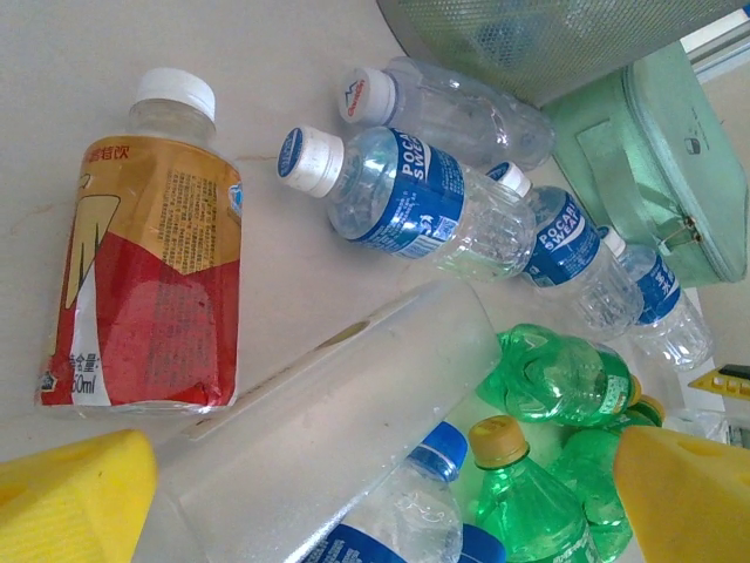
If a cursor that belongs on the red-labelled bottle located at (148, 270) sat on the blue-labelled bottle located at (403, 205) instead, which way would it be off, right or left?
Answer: right
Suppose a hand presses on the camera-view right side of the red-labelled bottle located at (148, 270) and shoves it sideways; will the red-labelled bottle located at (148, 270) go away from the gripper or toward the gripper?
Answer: away from the gripper
